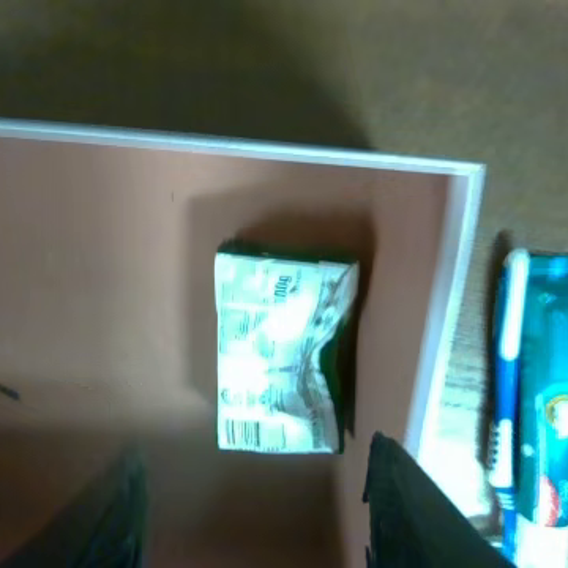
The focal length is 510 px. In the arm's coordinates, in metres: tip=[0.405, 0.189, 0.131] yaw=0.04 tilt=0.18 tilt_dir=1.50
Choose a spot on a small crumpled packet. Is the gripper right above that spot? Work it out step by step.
Small crumpled packet: at (280, 351)
Where the gripper would land: (234, 302)
Gap right in the image ≈ 0.018 m
Gap up in the image ≈ -0.020 m
Image right, in the arm's axes = (cos(yaw), sin(yaw)) = (cos(0.04), sin(0.04)) = (0.999, 0.040)
Image up, in the arm's axes = (-sin(yaw), cos(yaw)) = (-0.040, 0.999)
Move = gap right × image right + gap up × image up = 0.018 × (0.999, 0.040) + (-0.020) × (-0.040, 0.999) = (0.019, -0.019) m
New position = tip + move = (0.405, 0.189) + (0.019, -0.019) = (0.424, 0.170) m
Distance to move = √(0.019² + (-0.019)²) = 0.027 m
Lined up (within 0.02 m)? 0.027 ≥ 0.02, so no
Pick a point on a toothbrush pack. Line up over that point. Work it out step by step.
Toothbrush pack: at (546, 387)
Where the gripper would land: (234, 302)
Gap right in the image ≈ 0.139 m
Gap up in the image ≈ -0.043 m
Image right, in the arm's axes = (cos(yaw), sin(yaw)) = (cos(0.04), sin(0.04)) = (0.999, 0.040)
Image up, in the arm's axes = (-sin(yaw), cos(yaw)) = (-0.040, 0.999)
Move = gap right × image right + gap up × image up = 0.139 × (0.999, 0.040) + (-0.043) × (-0.040, 0.999) = (0.141, -0.037) m
New position = tip + move = (0.405, 0.189) + (0.141, -0.037) = (0.546, 0.152) m
Distance to move = √(0.141² + (-0.037)²) = 0.146 m
Lined up before moving (within 0.02 m)? 0.146 ≥ 0.02, so no
